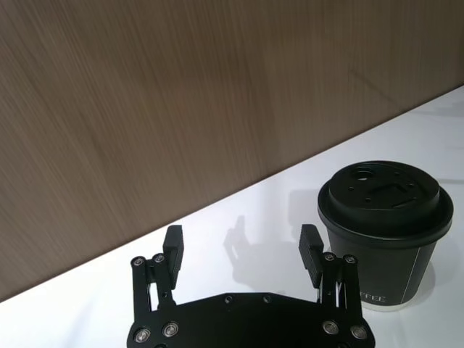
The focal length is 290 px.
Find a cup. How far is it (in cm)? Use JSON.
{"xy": [380, 232], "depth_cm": 18.4}
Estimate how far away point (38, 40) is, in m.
0.266
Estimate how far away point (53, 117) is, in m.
0.294
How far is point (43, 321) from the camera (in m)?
0.302
